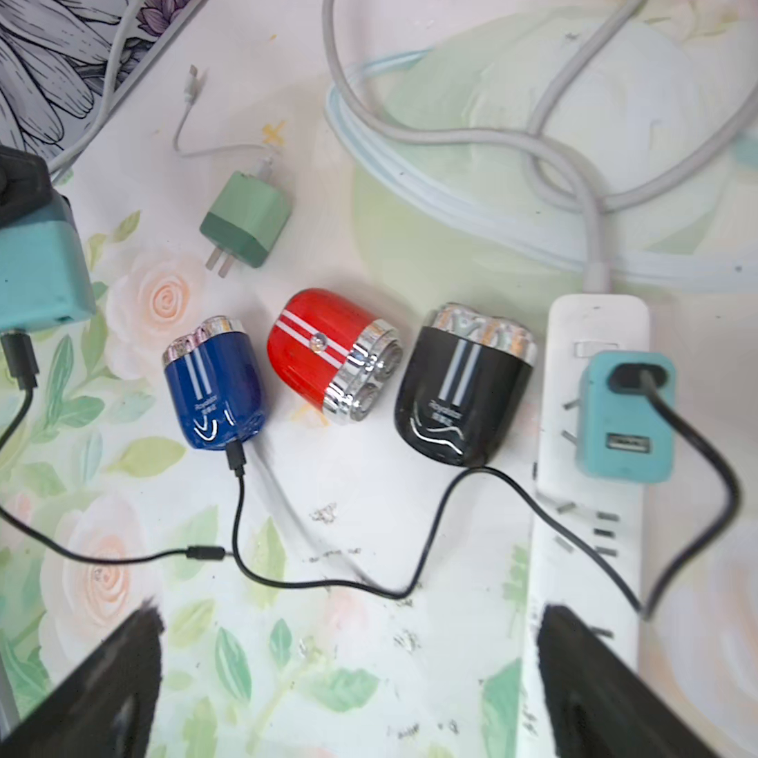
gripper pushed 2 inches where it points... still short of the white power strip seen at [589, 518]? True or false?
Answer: True
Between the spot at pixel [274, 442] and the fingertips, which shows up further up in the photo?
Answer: The spot at pixel [274, 442]
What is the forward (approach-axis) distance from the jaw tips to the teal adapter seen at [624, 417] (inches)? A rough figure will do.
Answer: Approx. 3 inches
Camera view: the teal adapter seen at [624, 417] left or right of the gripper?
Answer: Right
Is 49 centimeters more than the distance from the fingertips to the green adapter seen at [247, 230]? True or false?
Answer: True
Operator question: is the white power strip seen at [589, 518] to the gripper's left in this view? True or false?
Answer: False
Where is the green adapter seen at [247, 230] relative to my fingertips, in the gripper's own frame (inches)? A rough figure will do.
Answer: Left: 3 inches, up: 1 inch, forward: 9 inches
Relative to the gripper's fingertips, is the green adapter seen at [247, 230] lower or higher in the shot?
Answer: Higher
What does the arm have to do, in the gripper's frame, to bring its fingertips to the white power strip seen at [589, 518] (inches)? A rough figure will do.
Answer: Right: 4 inches, down: 2 inches, forward: 3 inches
